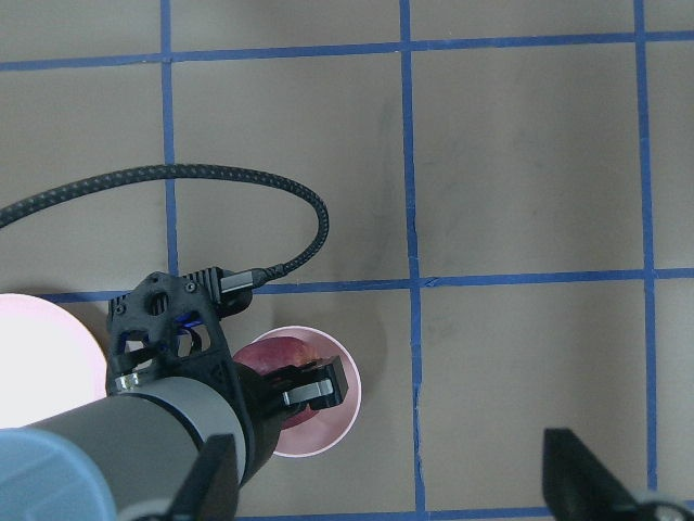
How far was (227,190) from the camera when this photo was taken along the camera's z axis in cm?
50.7

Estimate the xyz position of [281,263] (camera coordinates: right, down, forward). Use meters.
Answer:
(-0.068, 0.001, 0.508)

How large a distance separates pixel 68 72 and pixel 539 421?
591 millimetres

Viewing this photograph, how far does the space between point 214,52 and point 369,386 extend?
0.370 meters

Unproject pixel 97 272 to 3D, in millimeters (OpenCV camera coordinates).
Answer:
(-255, 11, 510)

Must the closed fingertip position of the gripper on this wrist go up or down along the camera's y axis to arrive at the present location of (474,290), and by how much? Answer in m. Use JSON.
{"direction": "up", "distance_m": 0.030}

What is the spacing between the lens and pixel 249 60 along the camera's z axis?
50.3cm

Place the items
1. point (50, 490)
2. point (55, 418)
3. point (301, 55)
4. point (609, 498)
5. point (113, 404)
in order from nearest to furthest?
point (609, 498) → point (50, 490) → point (55, 418) → point (113, 404) → point (301, 55)

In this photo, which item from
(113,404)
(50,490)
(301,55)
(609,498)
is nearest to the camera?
(609,498)

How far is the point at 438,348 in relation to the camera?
508mm

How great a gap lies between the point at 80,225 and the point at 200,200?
124 millimetres

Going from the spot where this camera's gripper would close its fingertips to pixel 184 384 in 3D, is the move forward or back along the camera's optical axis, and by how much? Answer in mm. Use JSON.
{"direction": "forward", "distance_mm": 86}

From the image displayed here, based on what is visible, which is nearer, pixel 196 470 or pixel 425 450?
pixel 196 470

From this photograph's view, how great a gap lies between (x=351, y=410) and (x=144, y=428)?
0.948 ft

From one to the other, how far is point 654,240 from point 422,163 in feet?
0.803

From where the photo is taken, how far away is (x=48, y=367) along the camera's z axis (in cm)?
50.9

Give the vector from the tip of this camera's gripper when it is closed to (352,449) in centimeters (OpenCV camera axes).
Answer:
(-0.8, 13.3, 35.1)

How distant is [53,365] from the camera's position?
50.9 centimetres

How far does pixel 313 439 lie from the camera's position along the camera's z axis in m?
0.470

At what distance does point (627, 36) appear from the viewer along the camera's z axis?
0.498 m

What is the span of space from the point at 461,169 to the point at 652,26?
0.776 feet

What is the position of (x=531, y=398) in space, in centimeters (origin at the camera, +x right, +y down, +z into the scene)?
(18.5, 13.8, 50.7)

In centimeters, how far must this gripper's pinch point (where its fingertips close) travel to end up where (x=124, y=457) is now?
9.2

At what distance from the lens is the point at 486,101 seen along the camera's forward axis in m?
0.501

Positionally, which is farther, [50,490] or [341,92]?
[341,92]

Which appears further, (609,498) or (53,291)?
(53,291)

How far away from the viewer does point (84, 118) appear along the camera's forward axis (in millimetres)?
506
